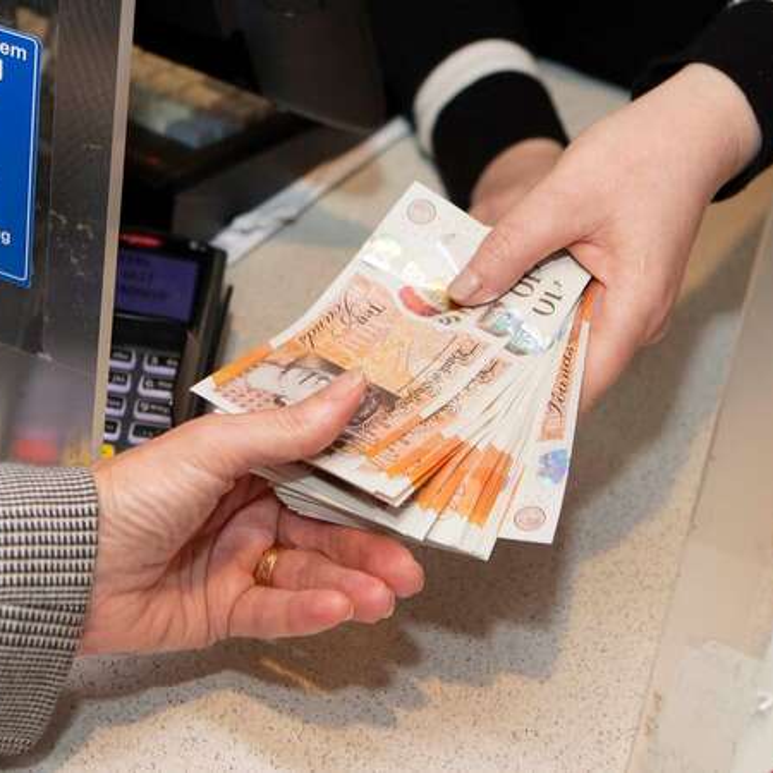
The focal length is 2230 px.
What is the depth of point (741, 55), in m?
1.127
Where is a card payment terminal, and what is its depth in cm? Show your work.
Position in the image: (162, 334)
Edge pixels: (138, 444), (182, 239)
Size in the image = √((182 − 138)² + (444 − 239)²) = 210 px
Physical size ≈ 10.5 cm
Depth = focal length × physical size ÷ size in the image = 2230 × 10.5 ÷ 210 = 111.5 cm
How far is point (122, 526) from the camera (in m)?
0.939
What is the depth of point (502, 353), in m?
1.052
